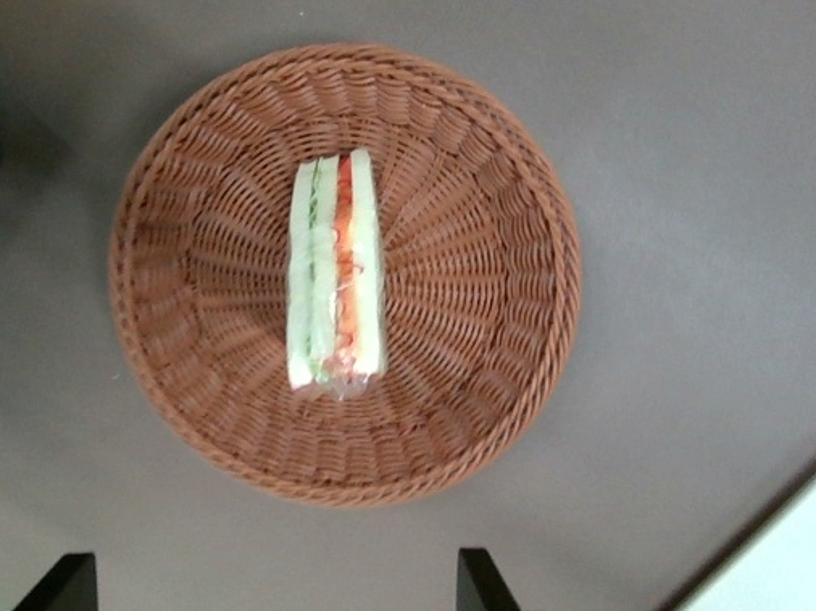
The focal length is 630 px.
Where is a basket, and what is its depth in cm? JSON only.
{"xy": [482, 265], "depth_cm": 42.6}
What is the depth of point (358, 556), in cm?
49.2
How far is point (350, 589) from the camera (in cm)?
49.9
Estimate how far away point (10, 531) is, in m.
0.50
